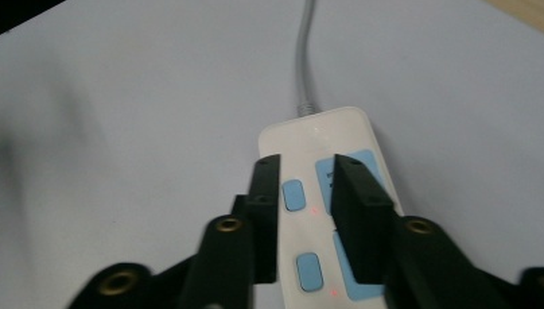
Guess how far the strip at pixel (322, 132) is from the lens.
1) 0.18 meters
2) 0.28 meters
1)
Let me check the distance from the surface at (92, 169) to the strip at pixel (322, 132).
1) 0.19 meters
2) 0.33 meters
1)
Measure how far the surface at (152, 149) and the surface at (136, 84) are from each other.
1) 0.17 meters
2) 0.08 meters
2)
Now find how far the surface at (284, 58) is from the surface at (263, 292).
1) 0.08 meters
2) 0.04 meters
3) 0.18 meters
3)
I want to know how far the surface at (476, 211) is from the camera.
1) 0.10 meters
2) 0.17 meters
2)
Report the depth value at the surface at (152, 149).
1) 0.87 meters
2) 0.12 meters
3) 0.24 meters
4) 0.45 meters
3)
